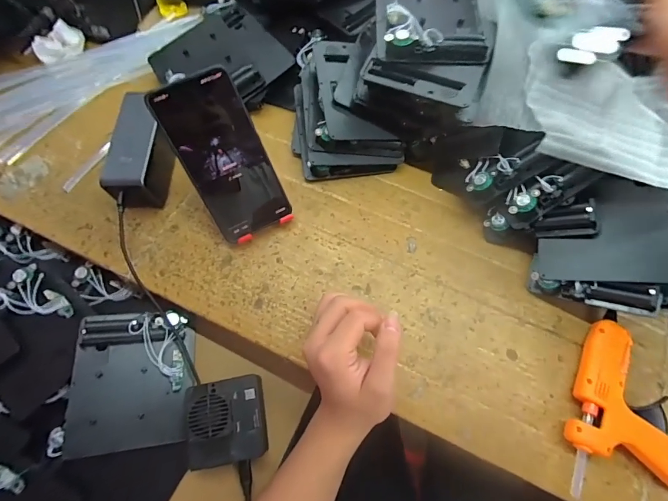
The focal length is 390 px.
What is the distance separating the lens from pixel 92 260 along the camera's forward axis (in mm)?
453

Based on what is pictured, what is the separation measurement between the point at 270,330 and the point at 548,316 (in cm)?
28.4

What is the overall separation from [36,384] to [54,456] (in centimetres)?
7.5

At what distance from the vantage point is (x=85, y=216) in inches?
18.72

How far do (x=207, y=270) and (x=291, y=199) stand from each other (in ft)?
0.400

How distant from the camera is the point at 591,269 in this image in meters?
0.362

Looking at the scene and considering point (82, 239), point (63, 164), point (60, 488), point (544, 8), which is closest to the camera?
point (544, 8)

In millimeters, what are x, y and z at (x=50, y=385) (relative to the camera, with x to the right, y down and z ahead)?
(-293, 139, 430)

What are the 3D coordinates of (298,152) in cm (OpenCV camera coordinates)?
(-4.2, -12.0, 47.3)

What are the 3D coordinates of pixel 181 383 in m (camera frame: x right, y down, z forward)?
(-0.162, 0.142, 0.438)

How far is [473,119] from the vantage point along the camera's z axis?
0.387m

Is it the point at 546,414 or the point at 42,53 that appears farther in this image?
the point at 42,53

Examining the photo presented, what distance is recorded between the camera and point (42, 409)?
1.390 feet

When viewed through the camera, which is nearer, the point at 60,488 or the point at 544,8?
the point at 544,8

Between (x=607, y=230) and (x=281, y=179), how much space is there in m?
0.346

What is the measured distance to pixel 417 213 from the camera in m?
0.447

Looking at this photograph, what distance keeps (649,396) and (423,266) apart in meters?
0.247

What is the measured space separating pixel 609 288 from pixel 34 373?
0.578m

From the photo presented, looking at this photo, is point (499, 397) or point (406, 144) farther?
point (406, 144)

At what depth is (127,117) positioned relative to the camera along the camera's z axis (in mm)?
439

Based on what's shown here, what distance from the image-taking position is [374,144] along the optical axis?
17.40 inches

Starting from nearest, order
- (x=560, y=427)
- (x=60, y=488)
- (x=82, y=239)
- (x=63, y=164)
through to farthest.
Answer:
1. (x=560, y=427)
2. (x=60, y=488)
3. (x=82, y=239)
4. (x=63, y=164)

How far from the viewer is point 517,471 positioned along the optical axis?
349mm
